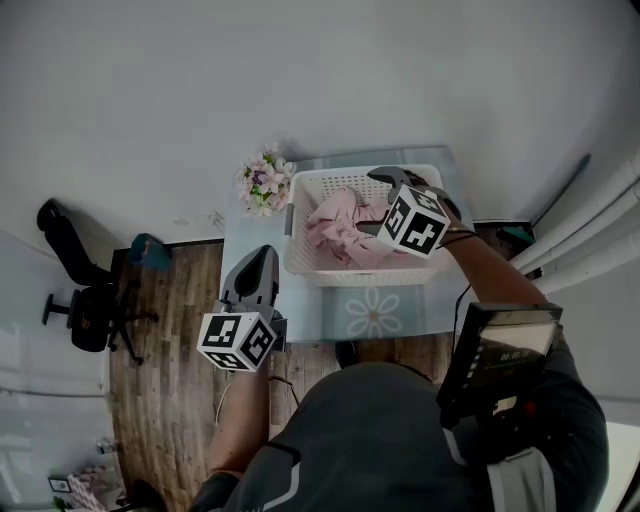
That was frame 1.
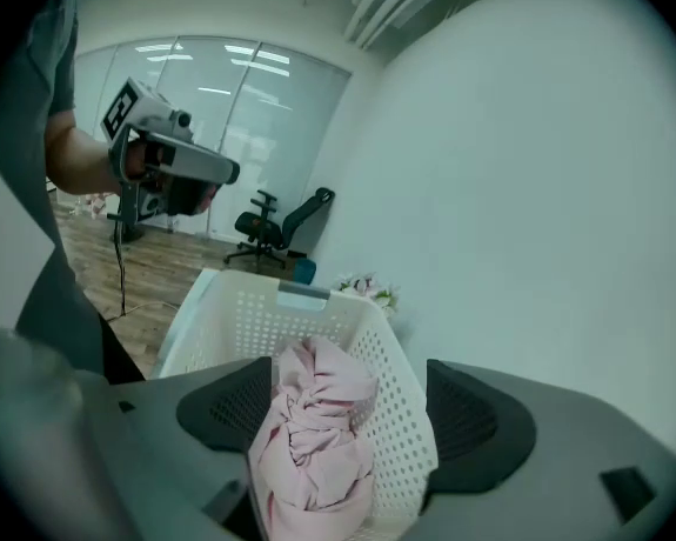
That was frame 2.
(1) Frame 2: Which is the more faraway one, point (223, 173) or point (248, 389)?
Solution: My answer is point (223, 173).
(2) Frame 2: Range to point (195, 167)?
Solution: Point (195, 167) sits about 0.135 m away.
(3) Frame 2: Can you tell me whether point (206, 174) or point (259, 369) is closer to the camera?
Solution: Point (259, 369) is closer.
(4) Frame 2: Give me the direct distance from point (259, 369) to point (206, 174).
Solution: Straight line: 0.188 m.
